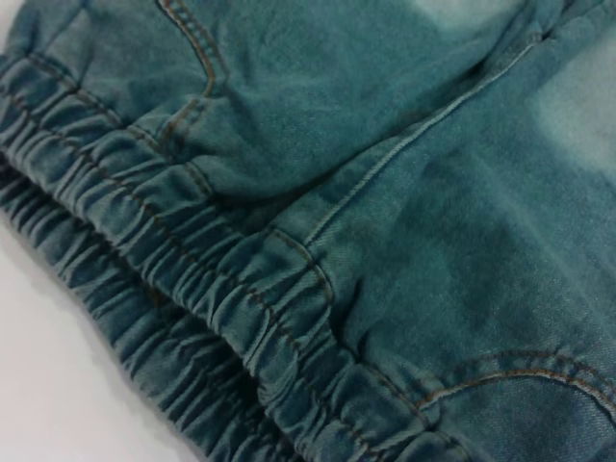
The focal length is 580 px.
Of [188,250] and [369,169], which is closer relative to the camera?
[188,250]

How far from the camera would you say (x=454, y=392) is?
0.243 m

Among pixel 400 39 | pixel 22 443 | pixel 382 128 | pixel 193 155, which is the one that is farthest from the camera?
pixel 400 39

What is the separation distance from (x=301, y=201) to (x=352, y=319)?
56 millimetres

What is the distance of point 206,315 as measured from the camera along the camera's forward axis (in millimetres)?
223

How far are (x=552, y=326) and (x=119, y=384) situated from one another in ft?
0.615

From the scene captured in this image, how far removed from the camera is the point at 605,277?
11.87 inches

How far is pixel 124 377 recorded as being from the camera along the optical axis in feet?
0.741

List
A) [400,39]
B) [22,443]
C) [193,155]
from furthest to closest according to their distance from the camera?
[400,39] → [193,155] → [22,443]

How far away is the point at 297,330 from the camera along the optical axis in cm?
22.7

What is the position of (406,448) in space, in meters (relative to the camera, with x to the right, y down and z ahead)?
(0.038, 0.078, 0.215)

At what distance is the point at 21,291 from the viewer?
228mm

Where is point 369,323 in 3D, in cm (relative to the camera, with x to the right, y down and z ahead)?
(2.9, 3.9, 25.1)

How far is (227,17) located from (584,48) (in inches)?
9.18

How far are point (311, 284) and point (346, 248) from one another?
0.093 feet

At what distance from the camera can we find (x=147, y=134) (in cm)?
24.9

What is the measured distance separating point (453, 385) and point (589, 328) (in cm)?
7.6

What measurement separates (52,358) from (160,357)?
4.0cm

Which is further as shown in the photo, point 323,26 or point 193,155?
point 323,26

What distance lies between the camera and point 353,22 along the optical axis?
33.2 centimetres

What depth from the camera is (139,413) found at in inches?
8.73

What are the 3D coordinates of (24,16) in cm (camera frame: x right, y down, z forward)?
(-12.1, -9.5, 25.9)

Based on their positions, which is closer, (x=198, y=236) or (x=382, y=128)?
(x=198, y=236)
